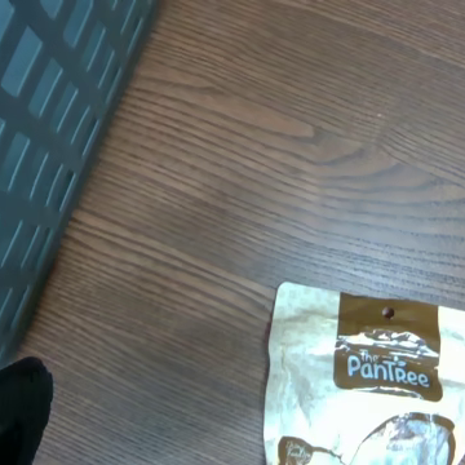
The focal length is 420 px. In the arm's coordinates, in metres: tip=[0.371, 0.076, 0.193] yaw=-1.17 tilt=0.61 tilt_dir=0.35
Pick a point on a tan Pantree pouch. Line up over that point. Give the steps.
Tan Pantree pouch: pixel (384, 375)
Going straight down, the gripper lands at: (252, 324)
Offset right in the picture ≈ 0.087 m
Offset up in the picture ≈ -0.030 m
Picture right, in the arm's axes = (cos(yaw), sin(yaw)) = (cos(-1.17), sin(-1.17)) = (0.390, -0.921)
Picture up, in the arm's axes = (-sin(yaw), cos(yaw)) = (0.921, 0.390)
Move = offset right · picture right + offset up · picture up = 0.087 · (0.390, -0.921) + (-0.030) · (0.921, 0.390) = (0.006, -0.092) m
Target = tip + move = (0.371, 0.076) + (0.006, -0.092) = (0.377, -0.016) m
Distance to move = √(0.006² + (-0.092)²) = 0.092 m
Lined up before moving (within 0.02 m)? 0.092 ≥ 0.02, so no
